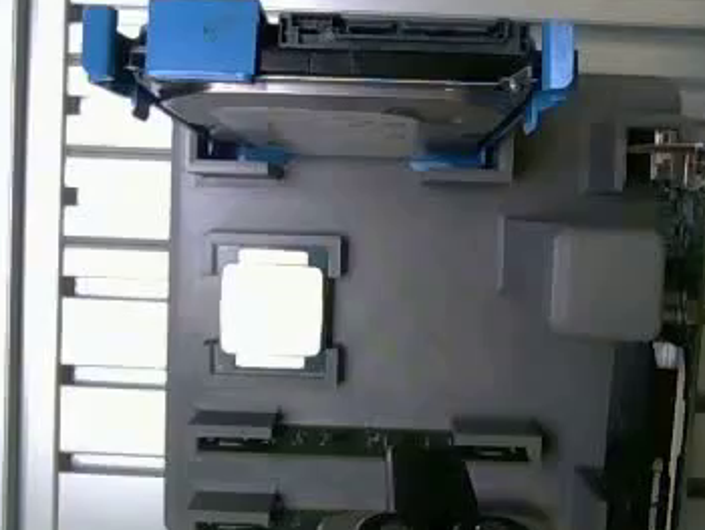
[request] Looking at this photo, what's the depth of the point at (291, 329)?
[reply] 32.8 cm
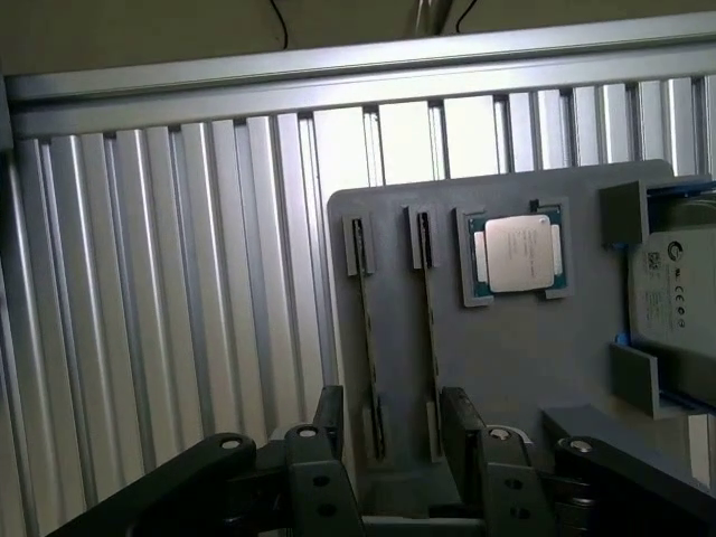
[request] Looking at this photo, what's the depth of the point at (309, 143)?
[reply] 27.1 cm
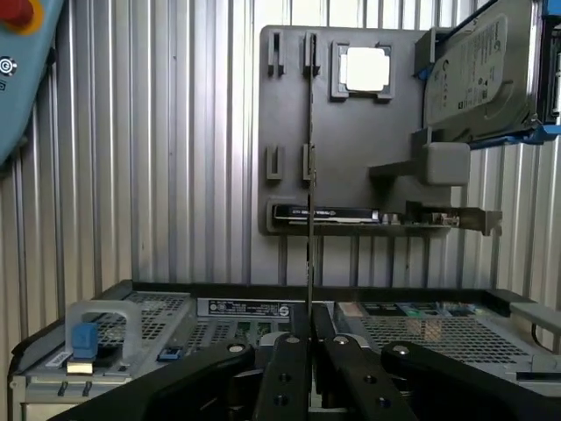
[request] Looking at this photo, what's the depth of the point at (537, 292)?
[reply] 39.0 cm
